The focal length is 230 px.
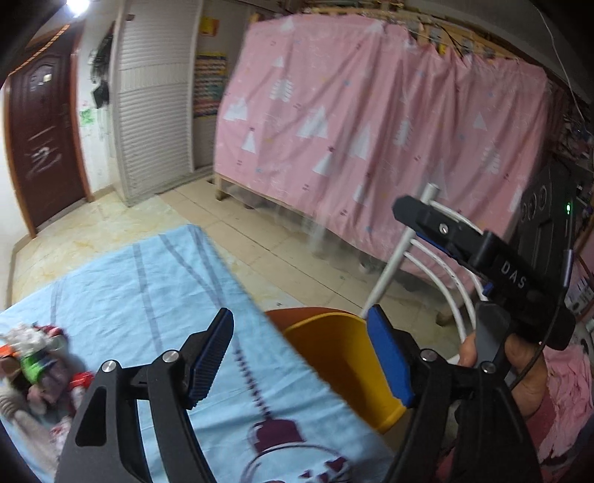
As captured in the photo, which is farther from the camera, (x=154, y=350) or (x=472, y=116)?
(x=472, y=116)

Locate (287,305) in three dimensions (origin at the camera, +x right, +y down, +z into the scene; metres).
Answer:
(-0.057, 0.270, 1.173)

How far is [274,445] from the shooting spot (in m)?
0.141

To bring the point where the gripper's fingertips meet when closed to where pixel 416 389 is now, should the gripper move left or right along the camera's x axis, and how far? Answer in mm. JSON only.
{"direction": "right", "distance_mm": 39}

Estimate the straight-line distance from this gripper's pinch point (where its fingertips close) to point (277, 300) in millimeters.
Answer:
1083

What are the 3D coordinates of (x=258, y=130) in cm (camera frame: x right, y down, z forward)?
(-26.4, -80.3, 133.1)

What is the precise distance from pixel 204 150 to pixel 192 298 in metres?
2.303

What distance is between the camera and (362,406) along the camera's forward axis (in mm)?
390

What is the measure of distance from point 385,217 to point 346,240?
255mm

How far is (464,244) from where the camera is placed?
0.315 feet

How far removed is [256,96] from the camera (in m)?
1.244

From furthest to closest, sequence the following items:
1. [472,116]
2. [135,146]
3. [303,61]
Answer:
[135,146] → [303,61] → [472,116]

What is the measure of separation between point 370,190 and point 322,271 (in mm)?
570

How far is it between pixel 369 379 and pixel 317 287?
902 millimetres

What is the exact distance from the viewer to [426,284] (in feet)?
4.018

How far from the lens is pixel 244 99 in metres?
1.285

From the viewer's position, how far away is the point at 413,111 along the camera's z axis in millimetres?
875

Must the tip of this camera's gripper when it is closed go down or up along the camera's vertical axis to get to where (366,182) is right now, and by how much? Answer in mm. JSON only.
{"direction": "up", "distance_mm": 401}

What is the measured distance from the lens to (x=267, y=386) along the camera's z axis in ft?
0.603

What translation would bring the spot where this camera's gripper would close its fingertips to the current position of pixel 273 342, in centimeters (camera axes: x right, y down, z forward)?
(-2.5, 5.7, 9.3)

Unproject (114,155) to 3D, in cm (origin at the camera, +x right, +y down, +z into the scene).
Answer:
(-155.3, -82.1, 132.0)

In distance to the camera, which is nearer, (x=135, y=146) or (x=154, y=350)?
(x=154, y=350)

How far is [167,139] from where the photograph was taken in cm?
161.6

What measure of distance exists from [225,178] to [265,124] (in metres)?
0.550

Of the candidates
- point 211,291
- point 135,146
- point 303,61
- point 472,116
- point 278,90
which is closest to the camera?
point 211,291

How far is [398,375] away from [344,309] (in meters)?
1.185

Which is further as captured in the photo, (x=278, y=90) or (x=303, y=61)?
(x=278, y=90)
